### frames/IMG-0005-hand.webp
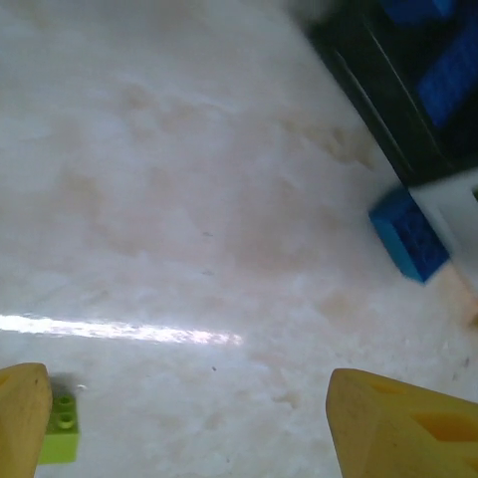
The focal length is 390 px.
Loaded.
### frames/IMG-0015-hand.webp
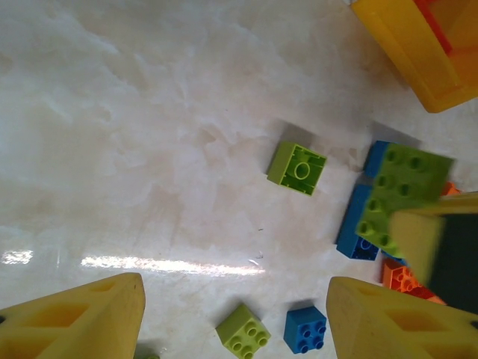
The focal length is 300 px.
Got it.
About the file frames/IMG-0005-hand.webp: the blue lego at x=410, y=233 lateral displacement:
15 centimetres to the right
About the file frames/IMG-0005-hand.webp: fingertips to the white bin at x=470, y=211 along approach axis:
16 centimetres
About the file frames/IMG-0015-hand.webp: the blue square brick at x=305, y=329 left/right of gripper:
right
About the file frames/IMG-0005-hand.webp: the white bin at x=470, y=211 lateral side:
right
